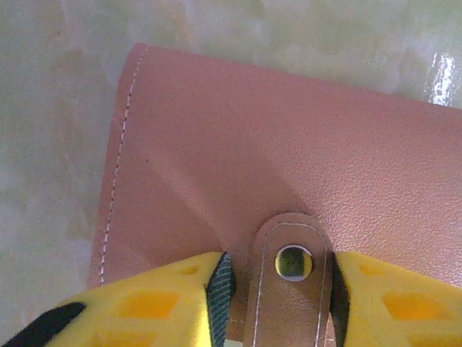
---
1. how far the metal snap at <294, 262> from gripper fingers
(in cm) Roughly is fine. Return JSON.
{"estimate_cm": 1}
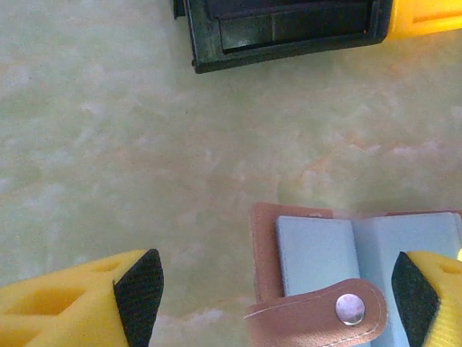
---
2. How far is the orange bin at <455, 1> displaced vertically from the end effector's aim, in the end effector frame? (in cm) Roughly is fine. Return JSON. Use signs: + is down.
{"down_cm": -4}
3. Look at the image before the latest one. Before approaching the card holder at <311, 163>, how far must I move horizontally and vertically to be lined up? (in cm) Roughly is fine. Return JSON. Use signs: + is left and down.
{"left_cm": -1, "down_cm": -2}
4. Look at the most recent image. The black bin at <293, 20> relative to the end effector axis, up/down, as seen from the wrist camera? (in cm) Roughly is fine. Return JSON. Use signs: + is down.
{"down_cm": -3}
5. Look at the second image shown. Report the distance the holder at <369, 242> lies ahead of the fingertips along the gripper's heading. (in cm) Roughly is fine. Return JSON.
{"estimate_cm": 7}
